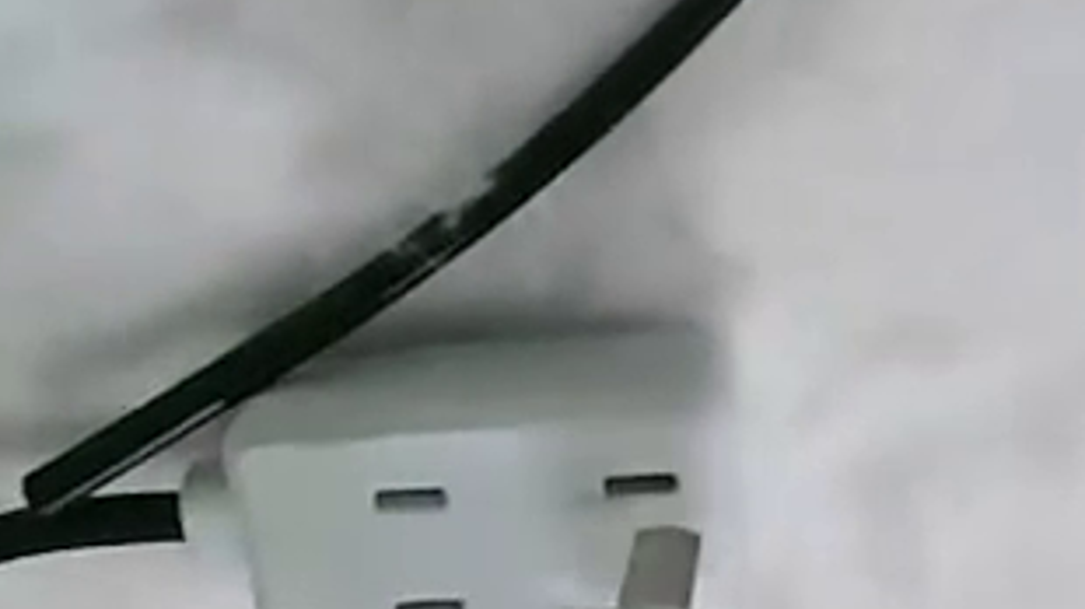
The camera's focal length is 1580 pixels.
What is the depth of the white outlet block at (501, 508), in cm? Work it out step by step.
Physical span ≈ 5.8 cm
Edge pixels: (190, 526), (717, 497)
Span in pixels = sqrt((717 - 190)^2 + (526 - 497)^2) = 528 px
Depth = focal length * physical span / span in pixels = 1580 * 5.8 / 528 = 17.4 cm
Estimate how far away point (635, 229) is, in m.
0.16
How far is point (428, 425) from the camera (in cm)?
16.5
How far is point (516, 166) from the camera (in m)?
0.16
